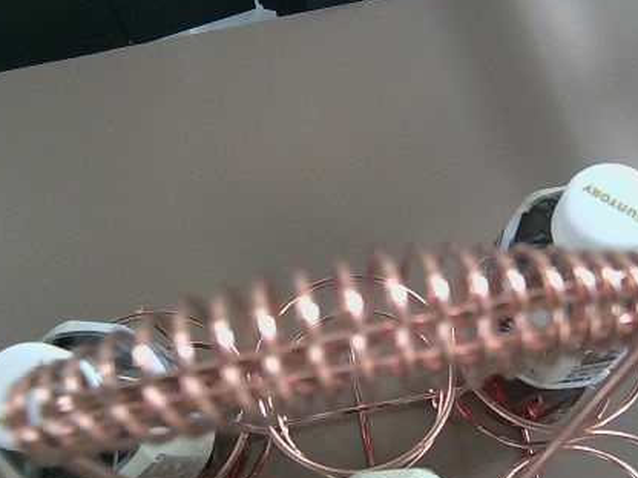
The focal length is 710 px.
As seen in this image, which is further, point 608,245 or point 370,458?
point 370,458

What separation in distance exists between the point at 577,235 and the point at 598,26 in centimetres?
33.2

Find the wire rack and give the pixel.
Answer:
[344, 348]

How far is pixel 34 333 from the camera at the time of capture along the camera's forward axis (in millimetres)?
441

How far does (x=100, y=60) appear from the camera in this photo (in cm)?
51.4

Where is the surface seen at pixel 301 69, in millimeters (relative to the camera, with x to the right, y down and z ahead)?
(-12, -116, 502)

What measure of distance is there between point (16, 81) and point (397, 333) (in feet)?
1.553

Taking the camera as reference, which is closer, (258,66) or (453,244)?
(453,244)

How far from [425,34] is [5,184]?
0.299 m

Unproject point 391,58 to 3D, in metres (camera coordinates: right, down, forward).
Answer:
(0.051, -0.125, 0.500)

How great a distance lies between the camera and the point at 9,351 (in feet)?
0.750

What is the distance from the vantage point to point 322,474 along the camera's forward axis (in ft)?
1.272

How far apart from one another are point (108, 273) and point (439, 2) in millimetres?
295

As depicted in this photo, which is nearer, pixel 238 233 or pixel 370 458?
pixel 370 458

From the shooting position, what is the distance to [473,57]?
1.629 ft

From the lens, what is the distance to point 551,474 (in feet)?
1.263

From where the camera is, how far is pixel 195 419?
124mm

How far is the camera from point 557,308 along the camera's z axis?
0.383 ft
